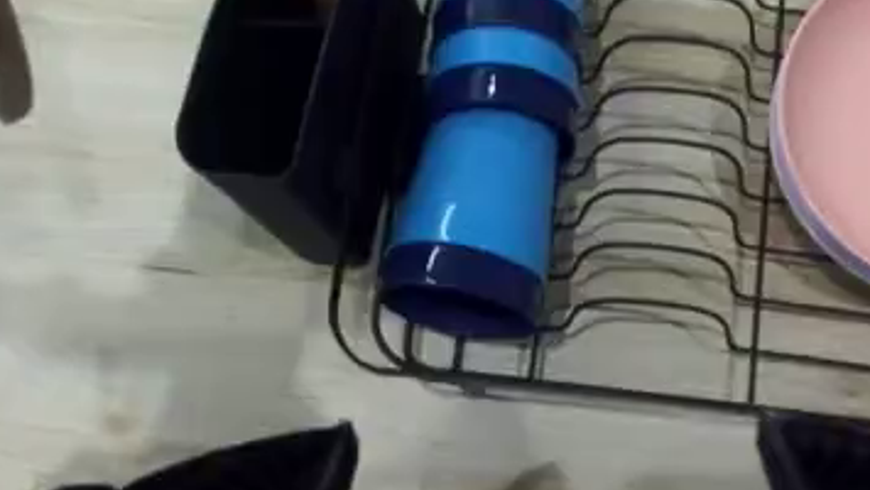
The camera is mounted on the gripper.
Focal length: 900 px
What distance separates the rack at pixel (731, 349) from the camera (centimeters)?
It's roughly 46.7 cm from the lens.

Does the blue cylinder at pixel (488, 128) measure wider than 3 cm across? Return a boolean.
True

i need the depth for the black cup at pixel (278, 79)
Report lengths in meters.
Around 0.408 m.

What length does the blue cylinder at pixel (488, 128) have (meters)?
About 0.110 m, I think.

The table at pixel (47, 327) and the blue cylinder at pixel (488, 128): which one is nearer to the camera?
Pretty sure it's the blue cylinder.

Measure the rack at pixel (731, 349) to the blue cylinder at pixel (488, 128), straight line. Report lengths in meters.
Around 0.170 m.

